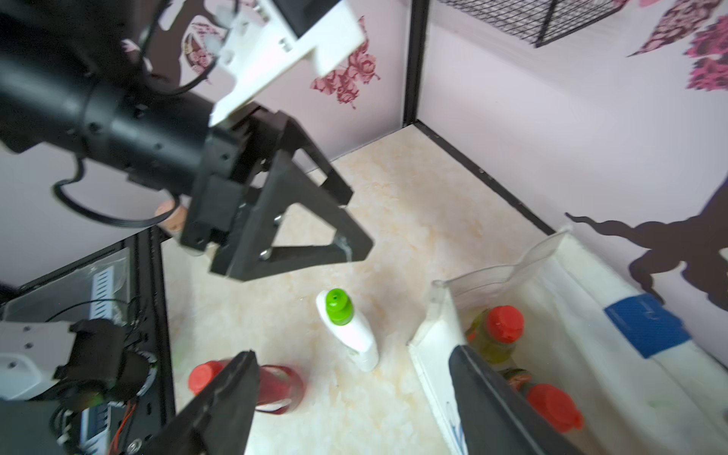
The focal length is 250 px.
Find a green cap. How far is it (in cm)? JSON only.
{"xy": [339, 308], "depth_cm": 26.0}
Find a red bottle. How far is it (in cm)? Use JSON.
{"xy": [281, 391], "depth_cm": 31.0}
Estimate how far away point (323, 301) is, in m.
0.313
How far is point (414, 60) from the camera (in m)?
0.644
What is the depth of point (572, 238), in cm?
23.5
